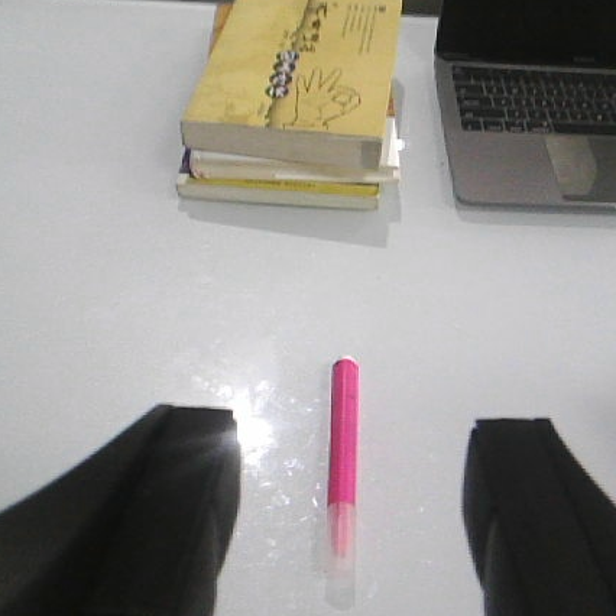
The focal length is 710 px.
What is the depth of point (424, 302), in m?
0.49
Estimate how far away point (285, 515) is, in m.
0.39
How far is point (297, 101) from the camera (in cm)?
52.2
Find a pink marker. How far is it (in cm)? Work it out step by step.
Position in the image: (344, 373)
Edge pixels: (340, 576), (346, 357)
Size in the image = √((346 - 340)² + (576 - 357)²) = 219 px
Real size ≈ 12.5 cm
Distance = focal length · real size / size in the image = 710 · 12.5 / 219 = 40.5 cm
